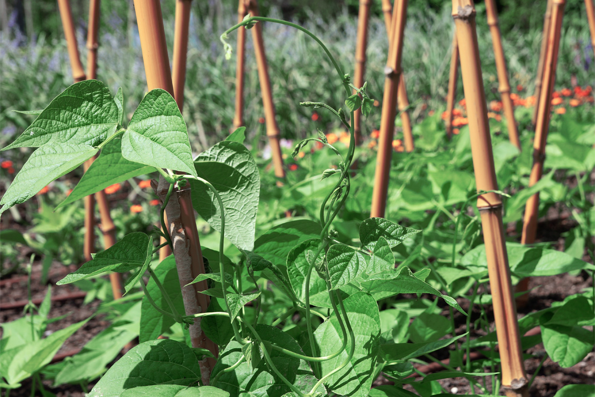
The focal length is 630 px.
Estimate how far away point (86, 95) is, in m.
0.51
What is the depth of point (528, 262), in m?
0.81
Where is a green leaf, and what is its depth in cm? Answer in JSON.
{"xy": [403, 286], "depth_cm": 55.0}
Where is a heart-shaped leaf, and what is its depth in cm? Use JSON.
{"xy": [74, 118], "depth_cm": 50.8}
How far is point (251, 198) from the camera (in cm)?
59.4
